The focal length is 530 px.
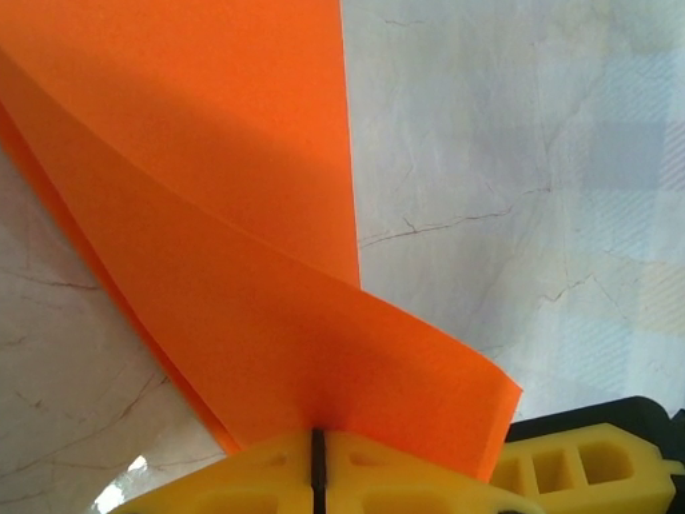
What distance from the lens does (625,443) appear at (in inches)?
4.83

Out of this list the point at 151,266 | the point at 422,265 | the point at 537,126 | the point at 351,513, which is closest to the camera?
the point at 351,513

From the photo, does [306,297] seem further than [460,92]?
No

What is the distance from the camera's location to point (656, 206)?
36.7cm

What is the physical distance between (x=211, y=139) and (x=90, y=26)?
27mm

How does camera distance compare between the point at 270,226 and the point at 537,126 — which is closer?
the point at 270,226

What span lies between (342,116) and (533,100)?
0.347 ft

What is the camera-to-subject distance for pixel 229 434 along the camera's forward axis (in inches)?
4.03

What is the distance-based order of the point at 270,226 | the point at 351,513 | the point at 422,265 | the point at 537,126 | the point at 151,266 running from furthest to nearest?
1. the point at 537,126
2. the point at 422,265
3. the point at 270,226
4. the point at 151,266
5. the point at 351,513

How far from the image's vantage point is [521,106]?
18.8 centimetres

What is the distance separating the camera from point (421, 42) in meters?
0.138

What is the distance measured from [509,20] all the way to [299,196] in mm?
108

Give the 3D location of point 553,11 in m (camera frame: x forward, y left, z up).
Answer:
(0.198, -0.078, 0.091)

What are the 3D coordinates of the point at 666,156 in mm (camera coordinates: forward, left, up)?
(371, -223, 69)

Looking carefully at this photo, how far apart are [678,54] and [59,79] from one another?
1.321 ft

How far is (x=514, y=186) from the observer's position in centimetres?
19.3

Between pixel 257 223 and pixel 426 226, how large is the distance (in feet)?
0.203

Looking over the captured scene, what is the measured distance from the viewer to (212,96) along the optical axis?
0.309 ft

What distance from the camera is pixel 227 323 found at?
0.091 metres

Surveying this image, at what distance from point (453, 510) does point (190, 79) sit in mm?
78

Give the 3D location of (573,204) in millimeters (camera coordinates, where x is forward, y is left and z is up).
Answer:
(242, -104, 24)

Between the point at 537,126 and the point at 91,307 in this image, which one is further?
the point at 537,126

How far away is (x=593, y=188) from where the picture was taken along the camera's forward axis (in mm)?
260
